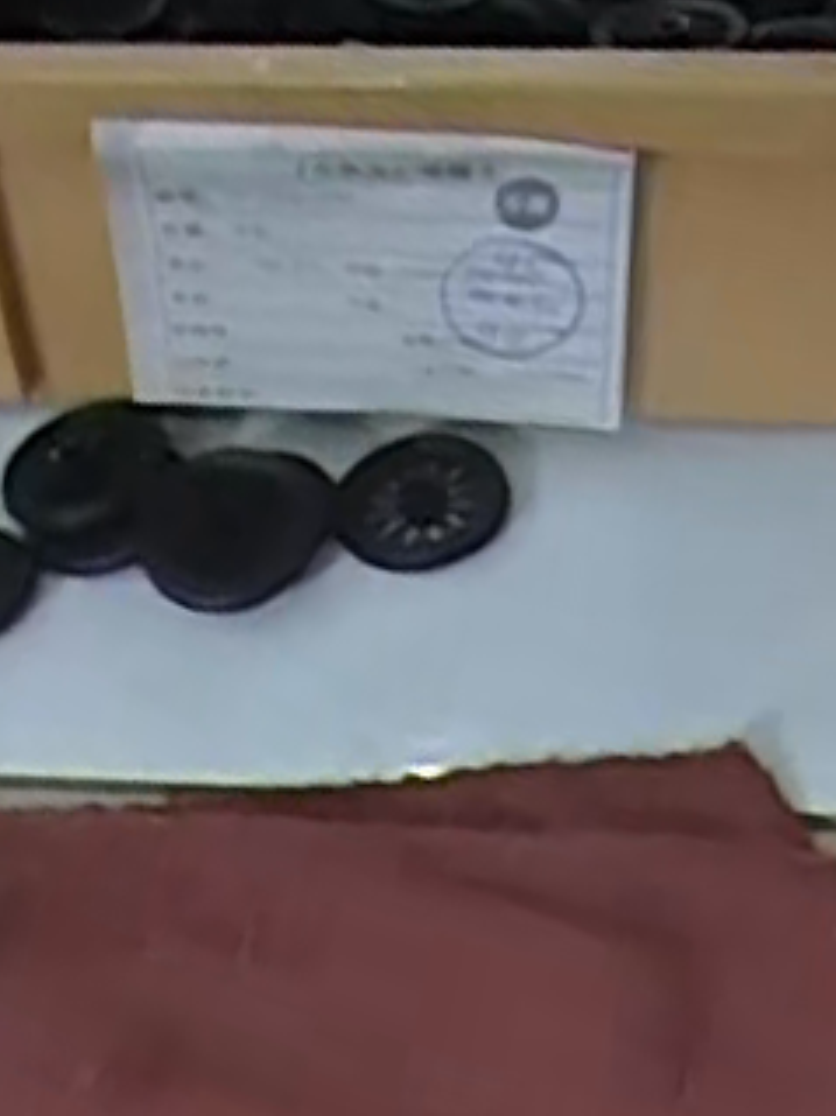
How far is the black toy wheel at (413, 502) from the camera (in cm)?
44.8
